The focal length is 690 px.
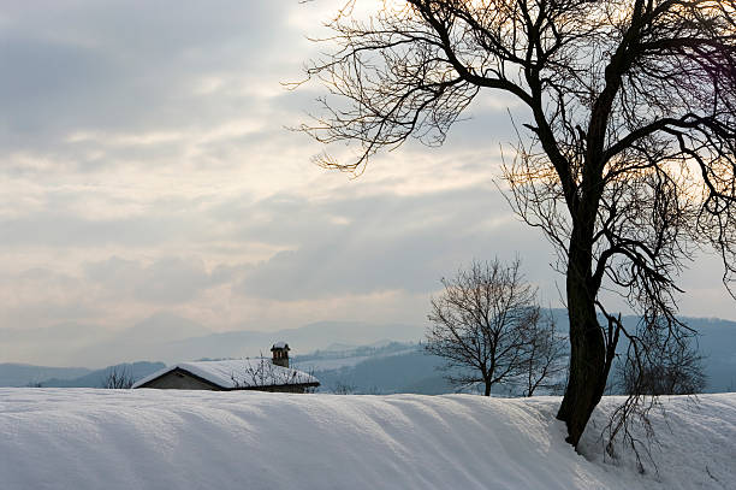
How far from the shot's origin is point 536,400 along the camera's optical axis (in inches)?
463

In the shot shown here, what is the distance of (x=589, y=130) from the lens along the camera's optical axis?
1054 centimetres

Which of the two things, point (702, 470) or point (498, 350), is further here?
point (498, 350)

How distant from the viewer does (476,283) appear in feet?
113

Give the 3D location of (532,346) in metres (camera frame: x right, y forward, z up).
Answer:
(7.87, 33.28, -4.84)

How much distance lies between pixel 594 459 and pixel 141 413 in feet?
21.8

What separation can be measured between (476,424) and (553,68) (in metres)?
5.95

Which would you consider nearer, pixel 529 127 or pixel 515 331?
pixel 529 127

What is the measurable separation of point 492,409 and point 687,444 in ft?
11.5

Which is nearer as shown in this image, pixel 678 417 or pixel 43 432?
pixel 43 432

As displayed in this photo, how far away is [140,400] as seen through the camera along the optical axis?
812cm

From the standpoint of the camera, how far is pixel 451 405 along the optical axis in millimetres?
9398

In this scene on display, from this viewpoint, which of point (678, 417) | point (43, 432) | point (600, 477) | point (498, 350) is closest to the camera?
point (43, 432)

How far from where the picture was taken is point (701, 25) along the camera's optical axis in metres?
10.4

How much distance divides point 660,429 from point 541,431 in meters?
2.54

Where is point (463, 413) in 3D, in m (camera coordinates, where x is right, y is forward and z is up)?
(1.27, 9.24, -2.24)

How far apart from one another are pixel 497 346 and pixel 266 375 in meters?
11.4

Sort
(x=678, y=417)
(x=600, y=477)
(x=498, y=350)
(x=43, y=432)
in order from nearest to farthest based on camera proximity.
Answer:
(x=43, y=432) → (x=600, y=477) → (x=678, y=417) → (x=498, y=350)

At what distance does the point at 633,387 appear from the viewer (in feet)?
32.7

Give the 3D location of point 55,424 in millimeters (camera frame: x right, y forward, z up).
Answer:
(-2720, 6051, -1562)

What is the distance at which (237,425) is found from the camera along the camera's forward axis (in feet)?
22.7

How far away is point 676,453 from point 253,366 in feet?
91.0

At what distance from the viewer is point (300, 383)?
33875mm
